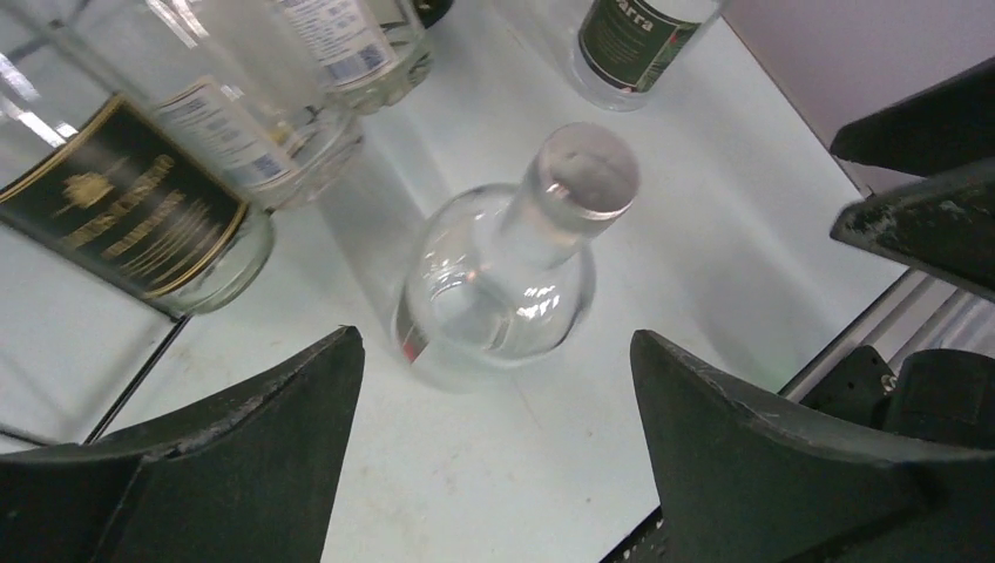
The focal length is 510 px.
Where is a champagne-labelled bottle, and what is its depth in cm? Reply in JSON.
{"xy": [112, 196], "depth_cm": 23.0}
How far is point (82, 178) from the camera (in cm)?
22.1
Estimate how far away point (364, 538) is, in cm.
31.1
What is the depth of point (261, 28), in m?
0.273
